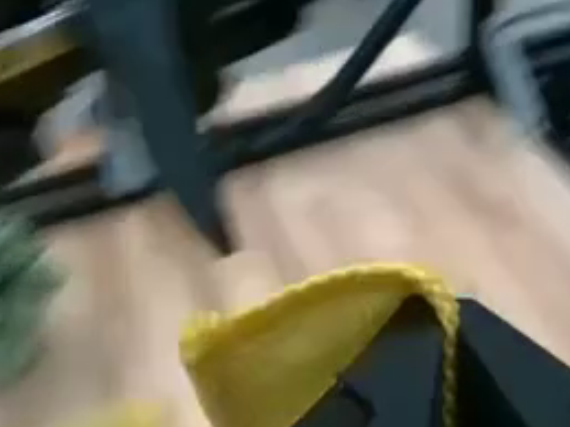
In this image, the depth of pixel (287, 113) is roughly 83 centimeters.
Looking through the camera, pixel (128, 181) is about 77 centimeters away.
Between pixel (474, 390) and pixel (276, 419), the more distant from the lens is pixel (276, 419).
Pixel (337, 326) lies at roughly 10 centimeters from the camera.
The z-distance from the camera to pixel (190, 296) is 67 centimeters.
The z-distance from the camera to pixel (403, 335) is 9 centimeters.
Pixel (190, 296) lies at a distance from pixel (128, 181) of about 17 centimeters.
